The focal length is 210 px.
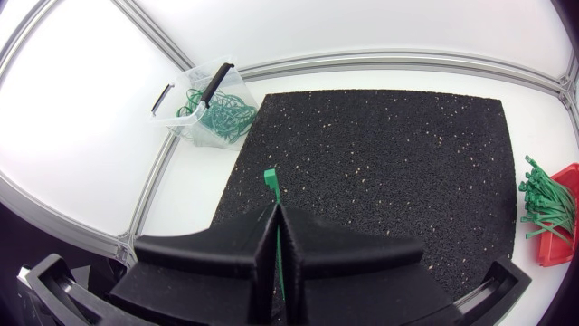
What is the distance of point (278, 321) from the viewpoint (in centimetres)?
26.2

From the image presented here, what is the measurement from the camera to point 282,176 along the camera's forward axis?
40.3 cm

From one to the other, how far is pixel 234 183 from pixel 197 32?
0.51 meters

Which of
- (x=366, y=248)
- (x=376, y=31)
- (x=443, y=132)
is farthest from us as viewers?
(x=376, y=31)

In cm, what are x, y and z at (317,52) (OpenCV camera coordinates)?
(9.8, -27.6, 51.0)

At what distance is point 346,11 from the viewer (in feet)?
1.22

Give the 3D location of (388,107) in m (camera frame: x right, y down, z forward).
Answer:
(0.213, -0.090, 0.362)

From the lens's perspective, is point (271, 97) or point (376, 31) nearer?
point (376, 31)

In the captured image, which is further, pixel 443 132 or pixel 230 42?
pixel 230 42

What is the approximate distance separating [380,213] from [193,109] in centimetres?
53.2

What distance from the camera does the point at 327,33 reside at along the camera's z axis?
44.6cm

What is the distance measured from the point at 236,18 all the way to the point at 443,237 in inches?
26.62

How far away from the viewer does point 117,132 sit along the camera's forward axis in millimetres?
522

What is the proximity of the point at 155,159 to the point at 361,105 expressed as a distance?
68.6cm

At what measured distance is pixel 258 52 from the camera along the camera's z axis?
1.917 feet

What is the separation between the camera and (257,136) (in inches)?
19.26

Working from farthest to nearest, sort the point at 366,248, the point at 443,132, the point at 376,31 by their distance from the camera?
the point at 376,31, the point at 443,132, the point at 366,248

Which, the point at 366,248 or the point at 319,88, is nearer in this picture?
the point at 366,248

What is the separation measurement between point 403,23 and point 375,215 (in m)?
0.41

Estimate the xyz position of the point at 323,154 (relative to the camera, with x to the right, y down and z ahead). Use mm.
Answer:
(80, 3, 384)

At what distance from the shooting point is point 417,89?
35.9 centimetres

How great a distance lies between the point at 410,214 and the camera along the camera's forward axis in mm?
260

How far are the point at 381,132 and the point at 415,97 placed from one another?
11.5 cm
